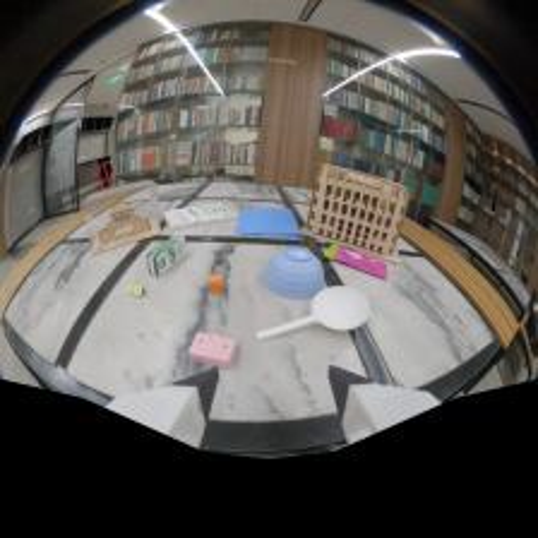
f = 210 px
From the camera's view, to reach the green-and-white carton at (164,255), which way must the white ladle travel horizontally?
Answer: Left
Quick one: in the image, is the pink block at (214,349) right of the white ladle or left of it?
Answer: Left
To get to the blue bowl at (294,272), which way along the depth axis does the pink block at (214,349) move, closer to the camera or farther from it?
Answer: Farther
